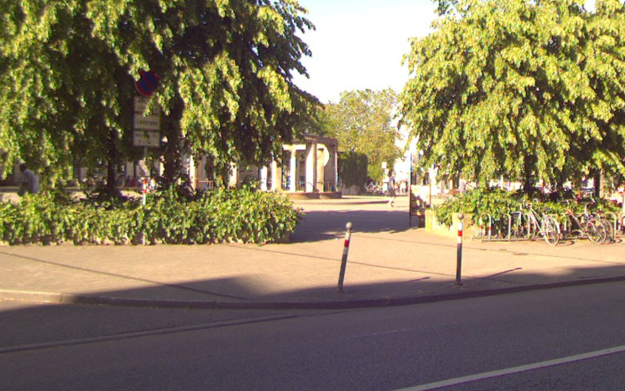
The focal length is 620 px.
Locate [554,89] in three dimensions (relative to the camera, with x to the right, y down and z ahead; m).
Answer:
(6.42, -2.69, 15.84)

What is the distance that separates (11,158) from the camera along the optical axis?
43.2 feet

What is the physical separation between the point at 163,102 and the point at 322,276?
18.8 feet

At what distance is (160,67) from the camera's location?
13422 mm

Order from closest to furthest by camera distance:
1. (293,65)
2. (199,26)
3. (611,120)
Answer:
(199,26)
(293,65)
(611,120)

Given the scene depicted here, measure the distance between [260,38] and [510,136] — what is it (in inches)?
247

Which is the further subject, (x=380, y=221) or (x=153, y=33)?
(x=380, y=221)

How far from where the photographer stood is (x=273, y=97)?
14.2 m

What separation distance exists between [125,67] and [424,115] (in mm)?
7698

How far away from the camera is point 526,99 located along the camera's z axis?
15629mm

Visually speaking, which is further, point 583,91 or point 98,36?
point 583,91

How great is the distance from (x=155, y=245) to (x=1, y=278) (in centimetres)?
421

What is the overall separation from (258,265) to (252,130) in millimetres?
4826

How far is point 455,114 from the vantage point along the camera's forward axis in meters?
16.3

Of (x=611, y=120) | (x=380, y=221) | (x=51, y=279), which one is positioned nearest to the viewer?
(x=51, y=279)

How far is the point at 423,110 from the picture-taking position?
1654 cm

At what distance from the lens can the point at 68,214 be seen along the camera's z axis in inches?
537

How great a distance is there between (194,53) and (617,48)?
1099 cm

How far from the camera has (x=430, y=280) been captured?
371 inches

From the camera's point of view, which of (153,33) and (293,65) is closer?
(153,33)

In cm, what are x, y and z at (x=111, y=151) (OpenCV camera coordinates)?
(-446, -95, 1445)

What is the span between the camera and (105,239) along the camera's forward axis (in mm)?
13950

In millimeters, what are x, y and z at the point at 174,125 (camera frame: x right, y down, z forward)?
(-3101, -1553, 14510)
